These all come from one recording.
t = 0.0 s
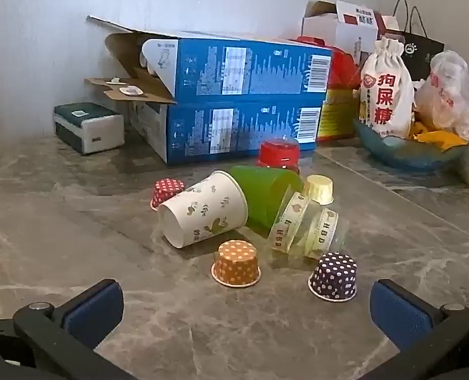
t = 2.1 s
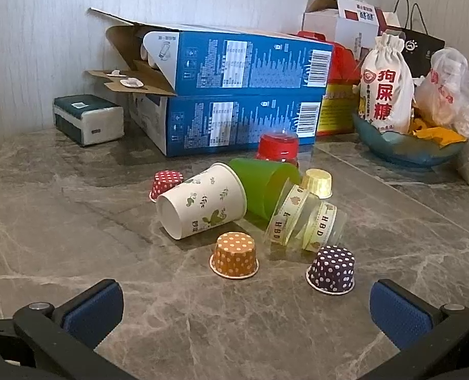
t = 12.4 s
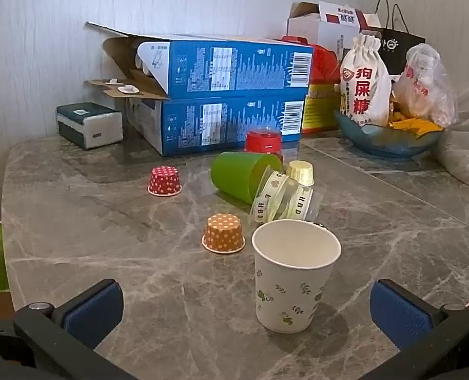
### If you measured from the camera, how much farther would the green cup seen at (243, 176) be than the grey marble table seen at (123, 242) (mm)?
66 millimeters

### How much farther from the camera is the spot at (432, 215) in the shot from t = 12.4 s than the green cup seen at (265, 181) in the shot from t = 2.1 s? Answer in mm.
93 millimeters

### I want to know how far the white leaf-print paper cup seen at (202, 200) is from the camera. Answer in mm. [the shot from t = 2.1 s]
407 millimeters

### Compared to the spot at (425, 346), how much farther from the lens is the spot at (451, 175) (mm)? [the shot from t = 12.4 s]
629 millimeters

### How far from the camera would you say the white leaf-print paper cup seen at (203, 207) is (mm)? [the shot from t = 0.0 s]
406 millimeters

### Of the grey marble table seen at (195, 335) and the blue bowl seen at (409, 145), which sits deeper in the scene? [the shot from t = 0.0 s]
The blue bowl

